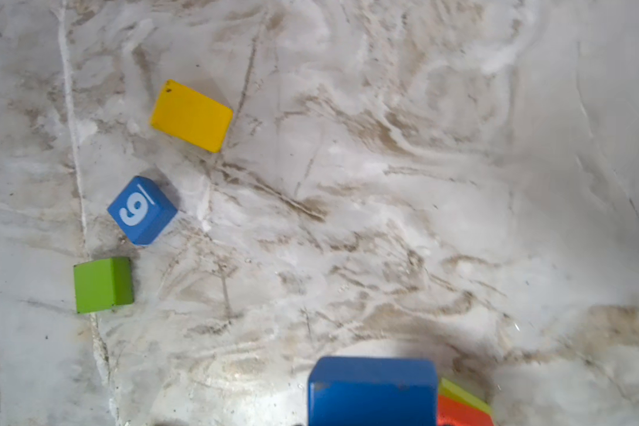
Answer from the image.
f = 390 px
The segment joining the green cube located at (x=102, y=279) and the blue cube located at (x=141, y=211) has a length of 0.05 metres.
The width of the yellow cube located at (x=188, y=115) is 0.03 metres.
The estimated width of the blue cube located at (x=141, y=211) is 0.03 metres.
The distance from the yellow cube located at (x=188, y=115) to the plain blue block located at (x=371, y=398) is 0.22 metres.
